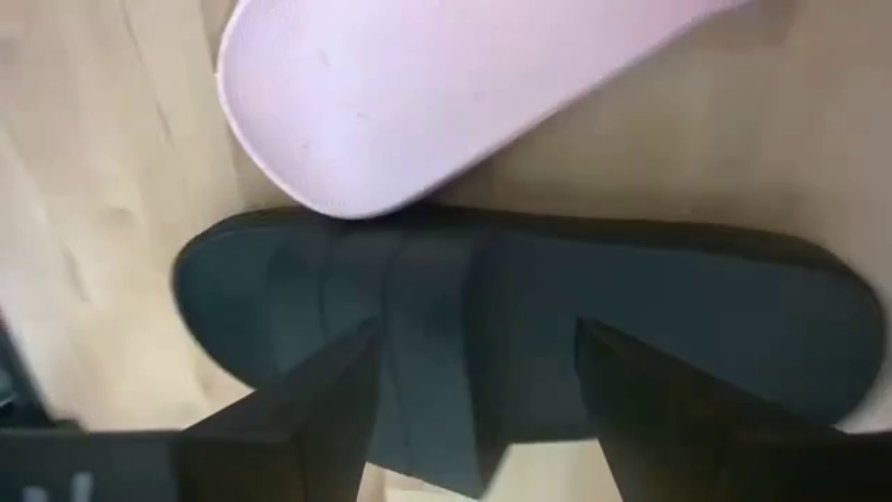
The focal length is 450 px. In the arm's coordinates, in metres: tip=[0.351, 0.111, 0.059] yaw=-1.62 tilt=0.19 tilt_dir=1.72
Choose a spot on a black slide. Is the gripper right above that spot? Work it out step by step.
Black slide: pixel (530, 321)
Where the gripper would land: (495, 281)
Offset right in the picture ≈ 0.011 m
Offset up in the picture ≈ -0.016 m
Picture right, in the arm's axes = (cos(yaw), sin(yaw)) = (cos(-1.62), sin(-1.62)) = (-0.049, -0.999)
Picture up, in the arm's axes = (-sin(yaw), cos(yaw)) = (0.999, -0.049)
Move = offset right · picture right + offset up · picture up = 0.011 · (-0.049, -0.999) + (-0.016) · (0.999, -0.049) = (-0.017, -0.010) m
New position = tip + move = (0.351, 0.111) + (-0.017, -0.010) = (0.334, 0.101) m
Length of the move = √((-0.017)² + (-0.010)²) = 0.01972 m
Lined up (within 0.02 m)? 0.01972 < 0.02, so yes
